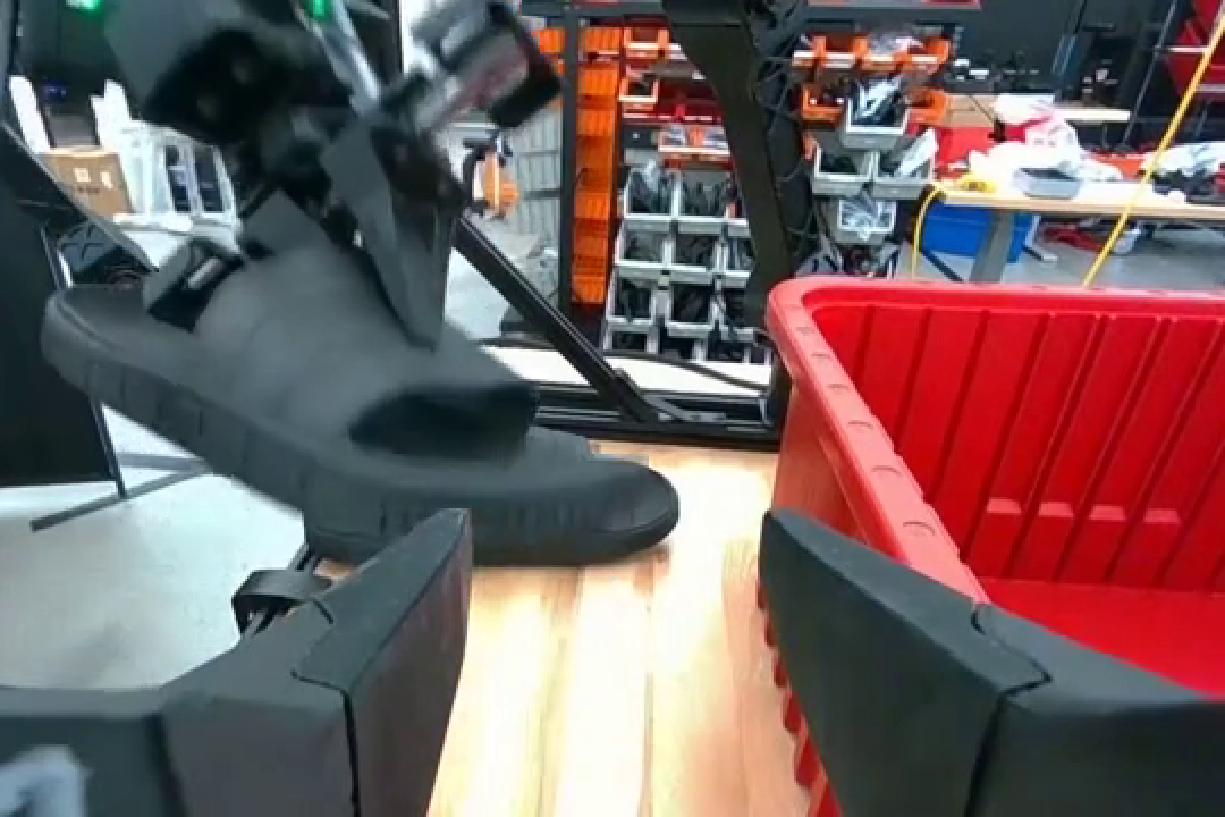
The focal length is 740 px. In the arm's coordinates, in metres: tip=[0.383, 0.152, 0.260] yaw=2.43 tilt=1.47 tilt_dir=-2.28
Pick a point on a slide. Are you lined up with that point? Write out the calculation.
Slide: at (268, 373)
Where the gripper would land, going straight down: below the image
Offset right in the image ≈ -0.115 m
Offset up in the image ≈ 0.165 m
Image right, in the arm's axes = (cos(yaw), sin(yaw)) = (cos(2.43), sin(2.43)) = (-0.757, 0.653)
Image up, in the arm's axes = (-sin(yaw), cos(yaw)) = (-0.653, -0.757)
Move = offset right × image right + offset up × image up = -0.115 × (-0.757, 0.653) + 0.165 × (-0.653, -0.757) = (-0.021, -0.200) m
Target = tip + move = (0.383, 0.152) + (-0.021, -0.200) = (0.362, -0.048) m
Distance to move = √((-0.021)² + (-0.200)²) = 0.201 m
Lined up (within 0.02 m)? 0.201 ≥ 0.02, so no
